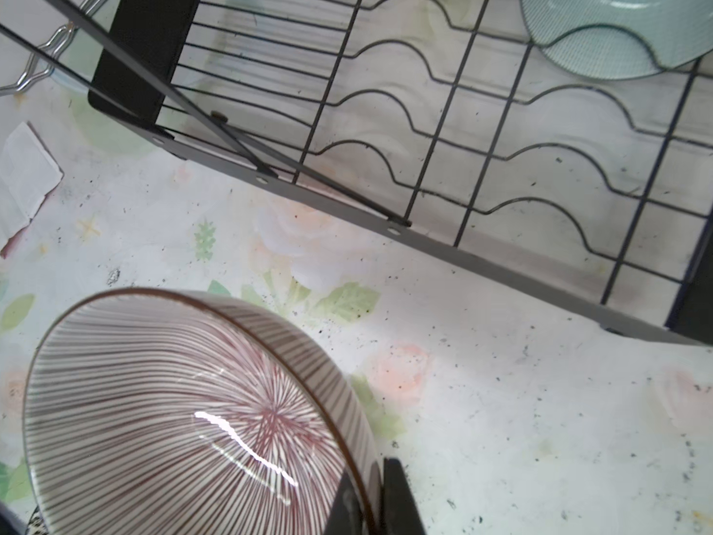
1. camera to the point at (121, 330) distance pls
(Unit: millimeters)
106 millimeters.
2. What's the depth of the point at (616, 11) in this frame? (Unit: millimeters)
197 millimeters.
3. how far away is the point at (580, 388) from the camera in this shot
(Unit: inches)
7.7 inches.
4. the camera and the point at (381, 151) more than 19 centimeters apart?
Yes.
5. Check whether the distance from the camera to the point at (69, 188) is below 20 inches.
Yes.
